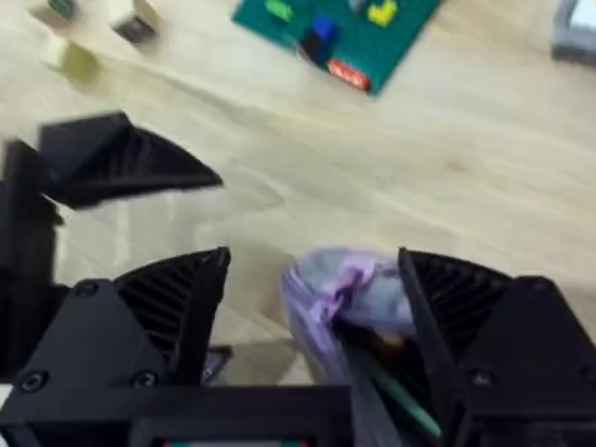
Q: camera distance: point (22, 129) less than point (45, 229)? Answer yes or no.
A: No.
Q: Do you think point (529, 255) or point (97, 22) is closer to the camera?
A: point (529, 255)
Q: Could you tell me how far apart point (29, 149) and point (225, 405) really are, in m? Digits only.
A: 0.217
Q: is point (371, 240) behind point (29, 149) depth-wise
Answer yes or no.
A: Yes.
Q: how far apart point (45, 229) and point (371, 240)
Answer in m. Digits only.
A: 0.198
